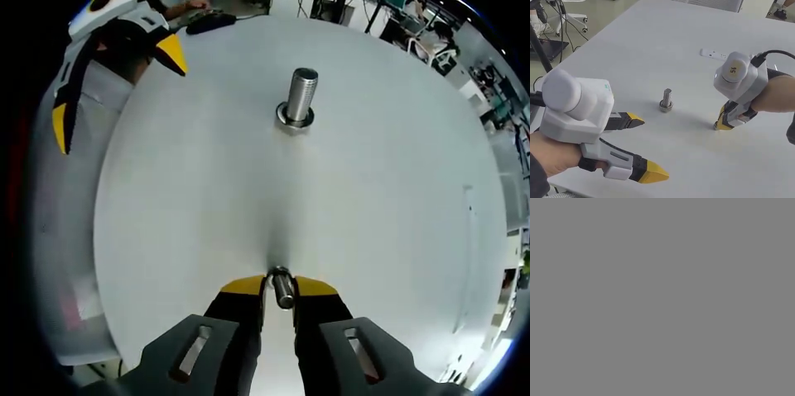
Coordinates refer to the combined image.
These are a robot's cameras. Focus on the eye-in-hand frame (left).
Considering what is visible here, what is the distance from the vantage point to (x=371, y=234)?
0.143 m

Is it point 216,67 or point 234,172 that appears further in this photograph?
point 216,67

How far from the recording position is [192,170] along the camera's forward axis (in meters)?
0.149

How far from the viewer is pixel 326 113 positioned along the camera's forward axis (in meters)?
0.168

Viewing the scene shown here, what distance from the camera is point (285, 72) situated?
0.181 meters

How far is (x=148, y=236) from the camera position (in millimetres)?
134

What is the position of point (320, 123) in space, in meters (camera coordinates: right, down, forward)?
(0.052, -0.081, 0.165)

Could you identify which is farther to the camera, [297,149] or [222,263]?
[297,149]

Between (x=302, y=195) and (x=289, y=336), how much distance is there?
0.129 metres

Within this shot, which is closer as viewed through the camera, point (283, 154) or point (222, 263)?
point (222, 263)

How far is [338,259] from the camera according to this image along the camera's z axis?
0.451 feet

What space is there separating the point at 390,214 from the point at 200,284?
191mm

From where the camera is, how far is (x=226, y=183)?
147mm

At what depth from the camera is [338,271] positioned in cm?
13.5

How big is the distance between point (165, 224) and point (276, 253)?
10.1cm

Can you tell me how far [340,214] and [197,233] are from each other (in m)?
0.124

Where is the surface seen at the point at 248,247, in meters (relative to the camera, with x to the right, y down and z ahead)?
(-0.018, 0.038, 0.137)
